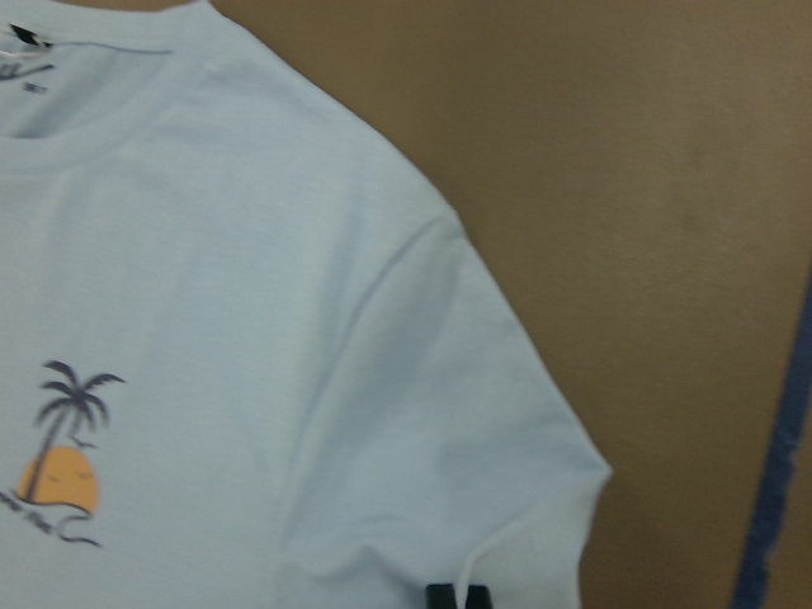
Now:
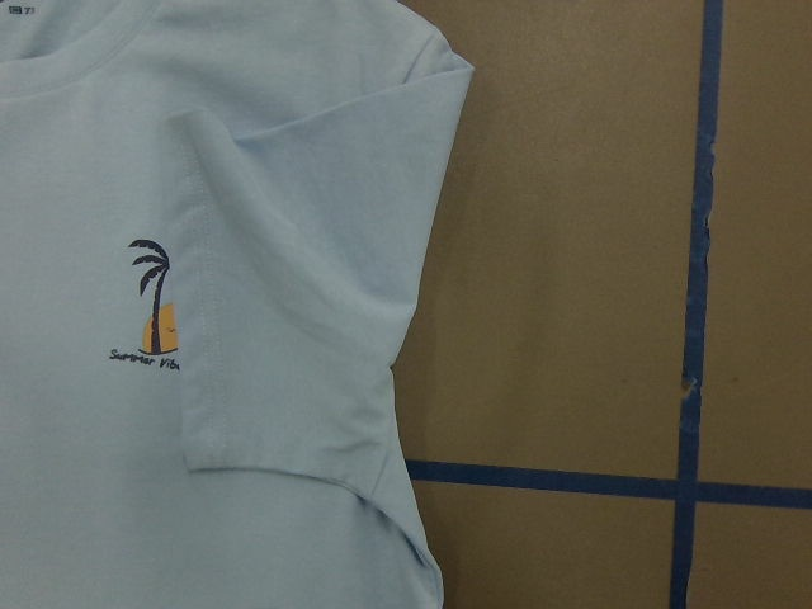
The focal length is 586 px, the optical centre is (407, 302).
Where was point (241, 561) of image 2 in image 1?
out of view
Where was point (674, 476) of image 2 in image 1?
out of view
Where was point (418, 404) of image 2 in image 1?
out of view
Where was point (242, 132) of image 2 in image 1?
[203, 270]
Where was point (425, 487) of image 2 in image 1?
out of view
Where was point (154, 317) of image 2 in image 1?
[40, 457]
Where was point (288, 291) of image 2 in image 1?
[191, 471]
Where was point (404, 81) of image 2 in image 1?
[396, 258]
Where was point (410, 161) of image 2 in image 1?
[376, 355]
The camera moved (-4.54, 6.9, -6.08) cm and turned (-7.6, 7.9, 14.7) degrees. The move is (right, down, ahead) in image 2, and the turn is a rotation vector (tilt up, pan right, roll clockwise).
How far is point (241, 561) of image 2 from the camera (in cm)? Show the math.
Match in image 1: out of view, so can't triangulate
Depth ≈ 29.1 cm
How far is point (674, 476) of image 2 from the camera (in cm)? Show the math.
Match in image 1: out of view, so can't triangulate
Depth ≈ 29.1 cm
